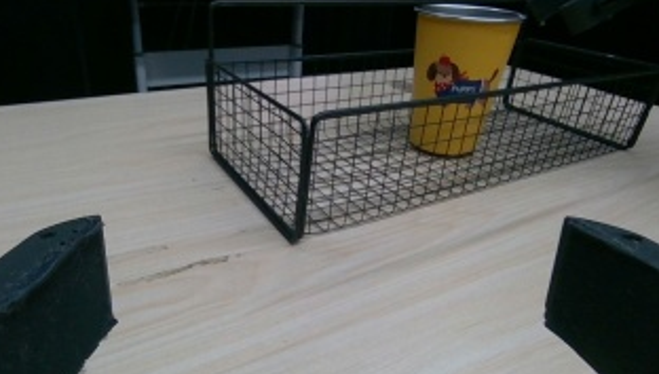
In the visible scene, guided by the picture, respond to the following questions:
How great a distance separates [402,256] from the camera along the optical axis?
273 millimetres

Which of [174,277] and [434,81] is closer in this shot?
[174,277]

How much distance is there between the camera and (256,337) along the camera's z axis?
0.206 meters

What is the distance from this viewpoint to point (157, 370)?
18.4cm

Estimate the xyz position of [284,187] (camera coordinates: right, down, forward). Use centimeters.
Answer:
(-3.4, 0.0, 33.9)

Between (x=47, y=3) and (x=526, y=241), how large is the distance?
5.501ft

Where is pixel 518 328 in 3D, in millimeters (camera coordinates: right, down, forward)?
(91, 69, 228)

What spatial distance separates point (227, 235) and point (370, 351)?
0.117 metres

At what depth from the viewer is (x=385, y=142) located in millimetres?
433

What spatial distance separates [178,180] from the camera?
33.6cm

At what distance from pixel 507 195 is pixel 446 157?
68mm

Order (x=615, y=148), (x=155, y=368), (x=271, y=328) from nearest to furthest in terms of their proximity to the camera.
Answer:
(x=155, y=368)
(x=271, y=328)
(x=615, y=148)

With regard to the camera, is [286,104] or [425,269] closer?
[425,269]

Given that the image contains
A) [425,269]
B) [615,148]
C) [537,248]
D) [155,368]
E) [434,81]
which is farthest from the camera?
[615,148]

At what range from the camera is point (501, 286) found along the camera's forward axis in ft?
0.840

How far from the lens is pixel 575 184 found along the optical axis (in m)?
0.383

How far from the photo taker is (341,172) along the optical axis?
0.368 meters

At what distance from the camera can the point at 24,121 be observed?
0.422 m

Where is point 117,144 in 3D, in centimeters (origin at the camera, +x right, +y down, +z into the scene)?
(-18.7, -3.7, 38.8)

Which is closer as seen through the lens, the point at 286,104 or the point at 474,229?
the point at 474,229

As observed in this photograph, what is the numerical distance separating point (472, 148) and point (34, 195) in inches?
13.74

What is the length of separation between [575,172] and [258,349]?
0.326 metres

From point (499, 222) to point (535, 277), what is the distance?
58 mm
